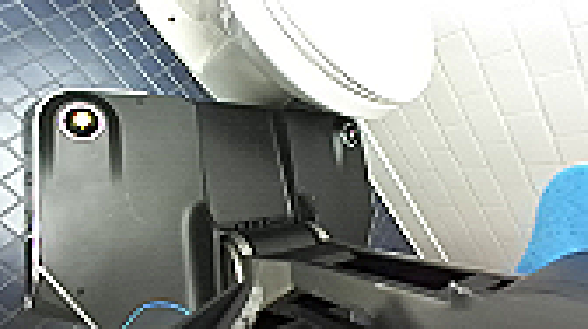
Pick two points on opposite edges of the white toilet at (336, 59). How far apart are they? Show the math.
Actual size ≈ 59.4 cm
Opposite edges: (180, 59), (432, 59)
Size in the image = 432 − 180 = 252 px
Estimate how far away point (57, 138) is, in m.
0.419
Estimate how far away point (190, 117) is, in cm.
53.7
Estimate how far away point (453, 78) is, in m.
0.752
